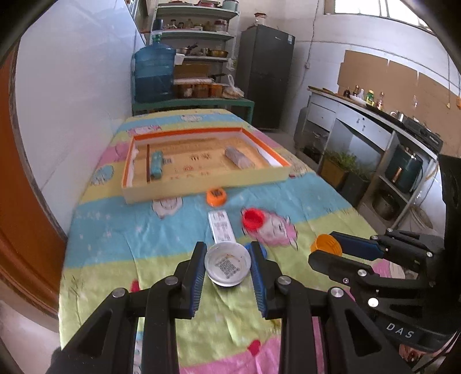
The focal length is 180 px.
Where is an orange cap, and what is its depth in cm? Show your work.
Location: (216, 196)
Opposite edges: (206, 198), (226, 196)
Size in the image = √((226 − 206)² + (198 − 196)²) = 20 px
Real size ≈ 3.0 cm
Depth = focal length × real size ÷ size in the image = 180 × 3.0 ÷ 20 = 27.0 cm
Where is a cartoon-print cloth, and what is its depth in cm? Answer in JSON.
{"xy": [119, 244], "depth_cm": 18.6}
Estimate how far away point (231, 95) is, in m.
1.054
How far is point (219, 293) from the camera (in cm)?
16.3
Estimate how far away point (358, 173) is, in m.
1.082
